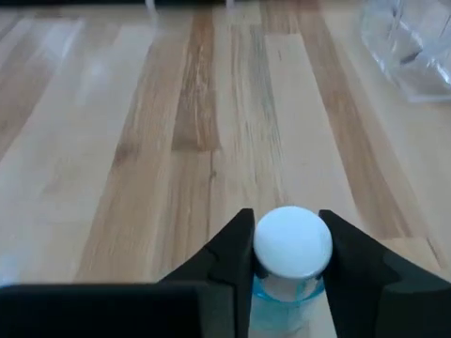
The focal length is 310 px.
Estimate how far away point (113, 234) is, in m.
0.194
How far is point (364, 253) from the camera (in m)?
0.071
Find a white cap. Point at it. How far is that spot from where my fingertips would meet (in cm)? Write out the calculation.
Where the fingertips would meet: at (287, 221), depth: about 10.9 cm
White cap: at (291, 238), depth: about 8.3 cm
Ahead = object depth - fingertip depth = 8.3 - 10.9 = -2.6 cm
Right of the fingertips: about -0.1 cm
Down from the fingertips: about 0.0 cm
Distance = sqrt(ahead^2 + right^2 + down^2) = sqrt((-2.6)^2 + (-0.1)^2 + 0.0^2) = 2.6 cm
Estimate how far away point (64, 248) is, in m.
0.188
